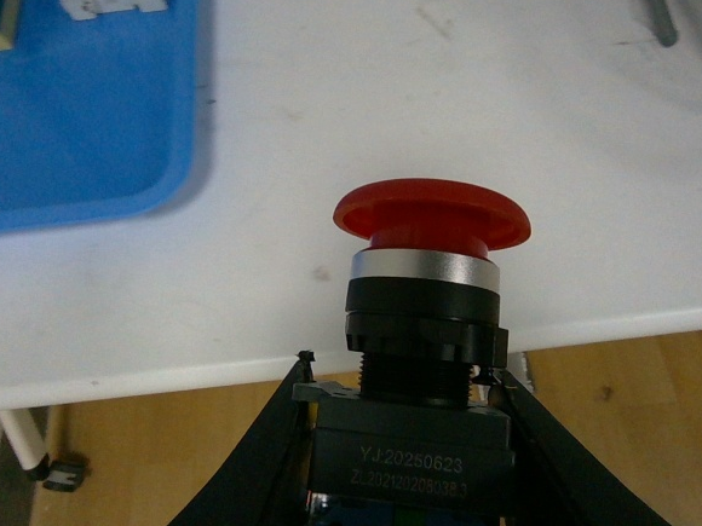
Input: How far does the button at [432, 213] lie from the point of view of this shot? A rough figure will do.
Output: About 8 centimetres.
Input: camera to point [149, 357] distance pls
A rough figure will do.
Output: About 26 centimetres.
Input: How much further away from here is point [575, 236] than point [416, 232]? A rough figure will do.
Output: About 20 centimetres.
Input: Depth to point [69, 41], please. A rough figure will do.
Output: About 35 centimetres.
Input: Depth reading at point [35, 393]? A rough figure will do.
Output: About 26 centimetres.
